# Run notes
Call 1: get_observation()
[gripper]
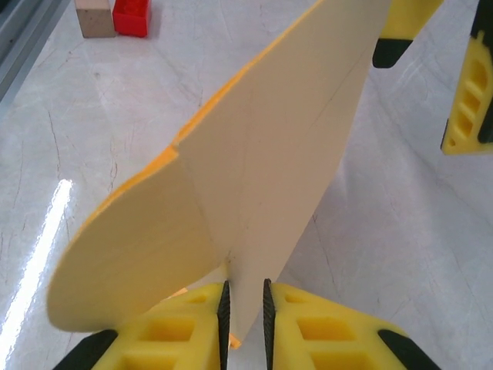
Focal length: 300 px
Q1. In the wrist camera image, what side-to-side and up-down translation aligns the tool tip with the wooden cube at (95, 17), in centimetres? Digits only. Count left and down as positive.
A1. (14, -9)

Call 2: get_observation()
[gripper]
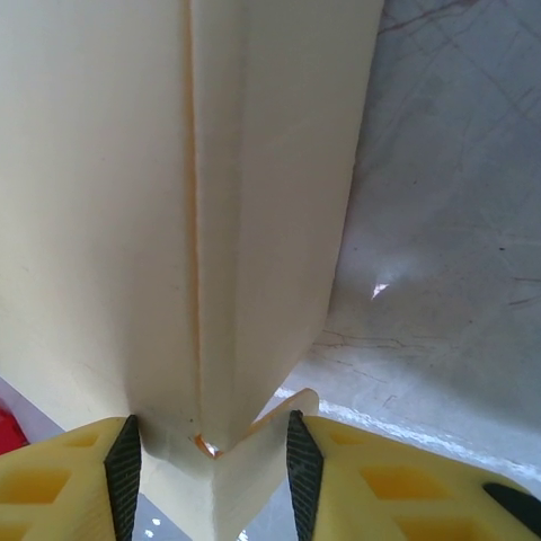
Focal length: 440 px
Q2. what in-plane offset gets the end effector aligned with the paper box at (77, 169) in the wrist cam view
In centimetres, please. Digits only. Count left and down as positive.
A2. (2, -6)

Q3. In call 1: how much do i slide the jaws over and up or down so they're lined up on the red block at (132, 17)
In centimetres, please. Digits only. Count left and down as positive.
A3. (11, -9)

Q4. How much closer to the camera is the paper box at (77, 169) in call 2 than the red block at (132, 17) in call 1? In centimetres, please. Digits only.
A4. 23

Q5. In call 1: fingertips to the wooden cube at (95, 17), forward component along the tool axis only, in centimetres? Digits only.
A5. 26

